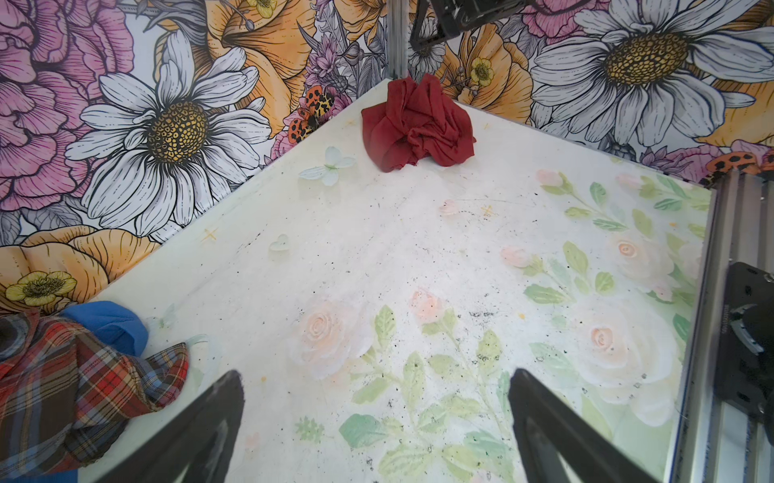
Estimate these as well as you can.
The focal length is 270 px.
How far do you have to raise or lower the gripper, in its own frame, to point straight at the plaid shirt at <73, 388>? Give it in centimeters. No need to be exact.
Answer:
down 19 centimeters
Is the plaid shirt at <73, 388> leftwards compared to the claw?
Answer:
yes
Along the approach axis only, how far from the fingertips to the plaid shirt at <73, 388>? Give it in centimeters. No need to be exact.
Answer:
14 centimeters
